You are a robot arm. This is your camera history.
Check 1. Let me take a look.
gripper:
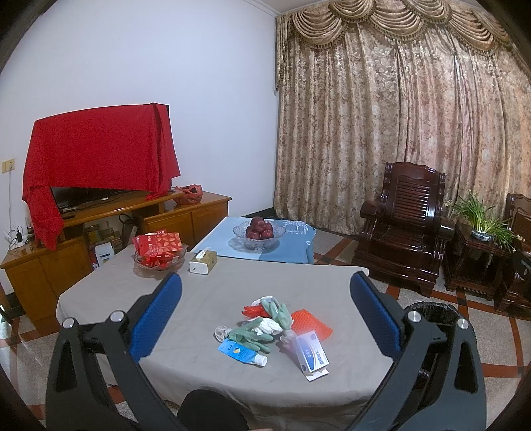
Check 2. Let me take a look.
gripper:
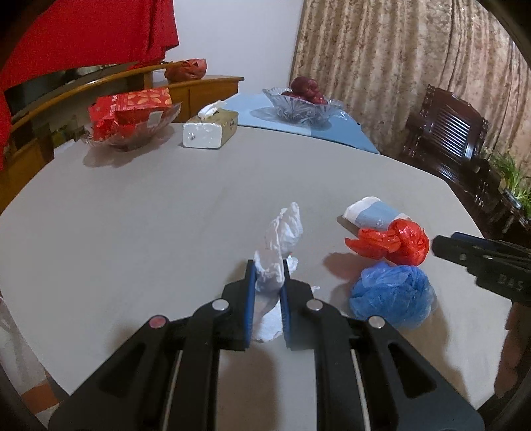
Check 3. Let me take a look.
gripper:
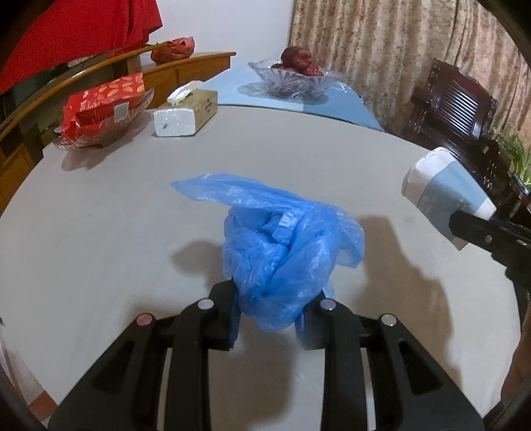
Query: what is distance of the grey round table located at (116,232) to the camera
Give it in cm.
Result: 19 centimetres.
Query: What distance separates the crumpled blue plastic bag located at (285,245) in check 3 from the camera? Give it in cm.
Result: 9 centimetres.
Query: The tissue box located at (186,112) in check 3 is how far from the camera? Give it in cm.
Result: 29 centimetres.
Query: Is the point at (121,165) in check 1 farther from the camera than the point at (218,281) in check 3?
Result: Yes.
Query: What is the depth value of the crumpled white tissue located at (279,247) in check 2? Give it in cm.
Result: 11 centimetres.
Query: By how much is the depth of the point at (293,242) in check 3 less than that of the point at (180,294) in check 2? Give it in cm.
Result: 8 centimetres.
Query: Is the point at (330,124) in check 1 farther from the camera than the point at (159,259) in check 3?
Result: Yes.
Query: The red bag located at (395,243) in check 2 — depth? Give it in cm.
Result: 17 centimetres.
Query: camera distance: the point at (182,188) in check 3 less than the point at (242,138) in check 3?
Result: Yes.
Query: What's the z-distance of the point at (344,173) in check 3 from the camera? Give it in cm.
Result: 28 centimetres.
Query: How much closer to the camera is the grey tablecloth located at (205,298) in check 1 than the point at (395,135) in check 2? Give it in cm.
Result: 107 centimetres.
